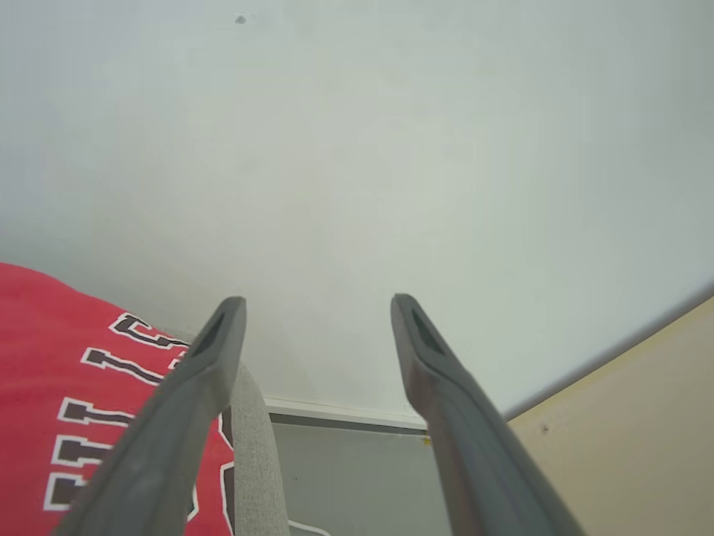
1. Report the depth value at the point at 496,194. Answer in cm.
Maybe 40.4 centimeters.
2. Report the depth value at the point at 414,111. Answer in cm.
Maybe 33.2 centimeters.
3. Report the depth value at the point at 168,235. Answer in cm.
Maybe 34.1 centimeters.
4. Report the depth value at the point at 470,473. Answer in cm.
Maybe 6.0 centimeters.
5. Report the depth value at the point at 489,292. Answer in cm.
Maybe 49.7 centimeters.
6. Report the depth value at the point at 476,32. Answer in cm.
Maybe 30.7 centimeters.
